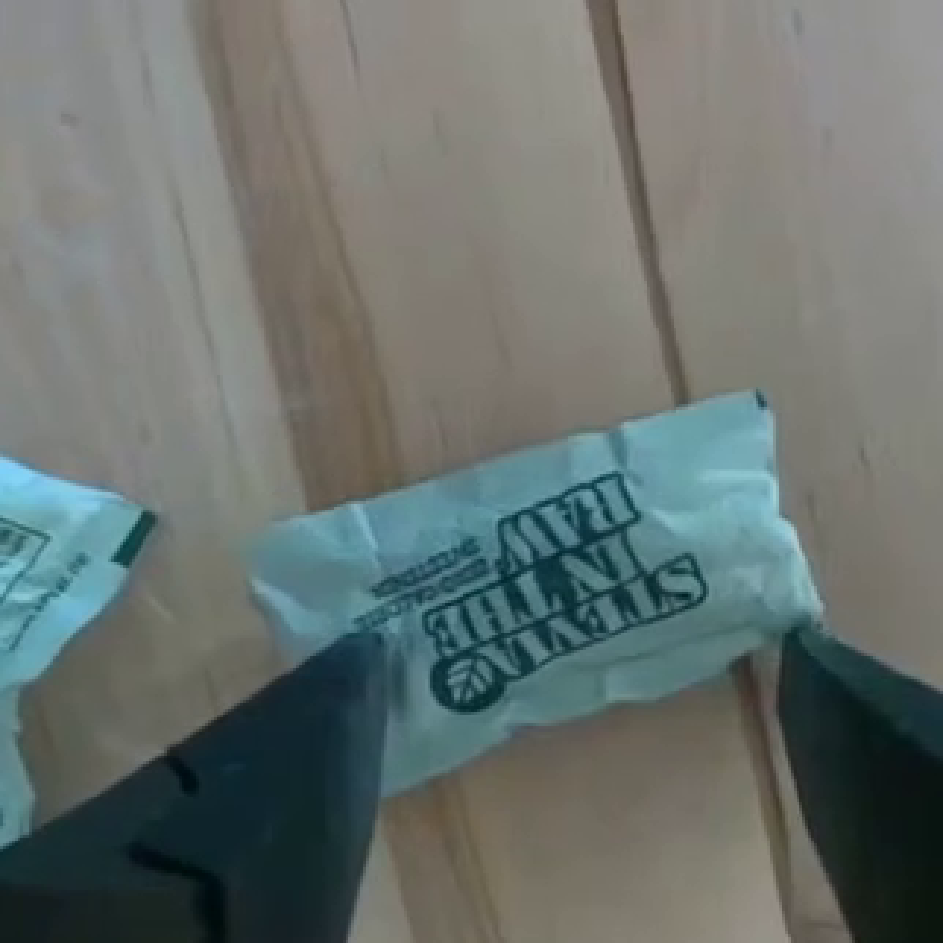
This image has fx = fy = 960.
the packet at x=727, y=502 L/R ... Right
